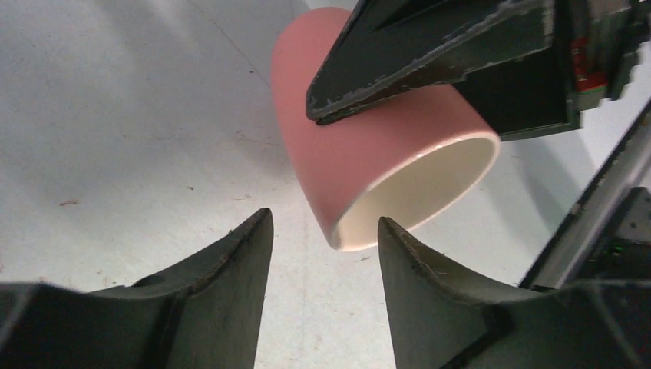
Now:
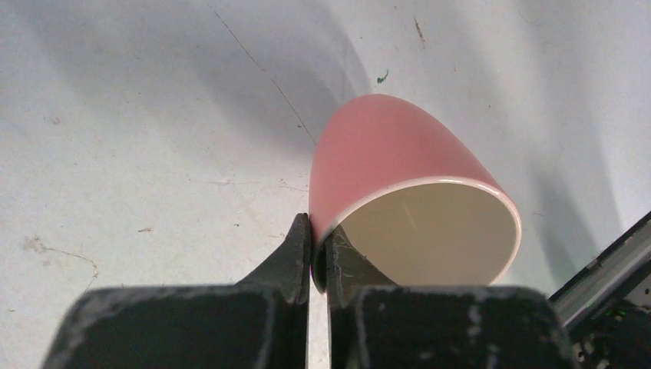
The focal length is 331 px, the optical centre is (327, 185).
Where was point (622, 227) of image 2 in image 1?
[596, 168]
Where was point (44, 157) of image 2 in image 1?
out of view
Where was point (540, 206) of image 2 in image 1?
[516, 149]
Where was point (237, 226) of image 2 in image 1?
[191, 189]
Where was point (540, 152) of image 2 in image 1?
hidden
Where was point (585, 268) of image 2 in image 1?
[570, 214]
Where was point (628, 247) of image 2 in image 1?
[604, 187]
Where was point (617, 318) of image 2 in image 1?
[616, 254]
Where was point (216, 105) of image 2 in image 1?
[151, 49]
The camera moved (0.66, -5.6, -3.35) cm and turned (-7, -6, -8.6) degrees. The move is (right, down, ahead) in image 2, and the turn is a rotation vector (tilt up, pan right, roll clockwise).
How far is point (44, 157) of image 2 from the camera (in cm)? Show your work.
Match in image 1: out of view, so can't triangulate
Depth: about 18.2 cm
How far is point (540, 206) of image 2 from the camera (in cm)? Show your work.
Match in image 1: (516, 149)
Lens distortion: small
Without the rotation = (516, 149) rotated by (7, 6, 8.6) degrees = (576, 138)
Disparity in y = 138 - 206 = -68 px
Pixels from centre = 138 - 185 = -47 px
Depth = (focal length * move down - pixels from centre * move ahead) / disparity = (331 * (-5.6) - (-47) * (-3.35)) / (-68) = (-1853.6 - 157.45) / (-68) = -2011.05 / (-68) = 29.6 cm
